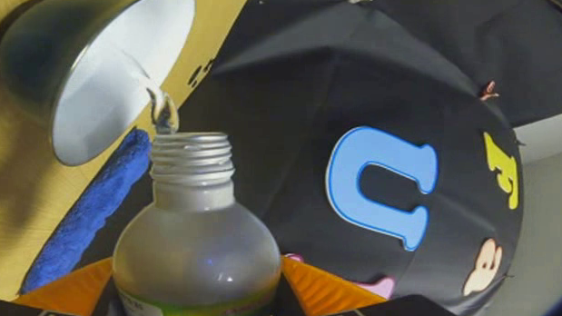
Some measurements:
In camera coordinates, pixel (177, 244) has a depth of 82 millimetres.
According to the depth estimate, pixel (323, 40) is 589 millimetres from the camera.
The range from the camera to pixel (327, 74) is 587 millimetres.
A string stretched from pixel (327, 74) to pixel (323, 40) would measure 94 millimetres.
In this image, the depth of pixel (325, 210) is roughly 592 millimetres.
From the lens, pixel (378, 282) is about 577 millimetres away.
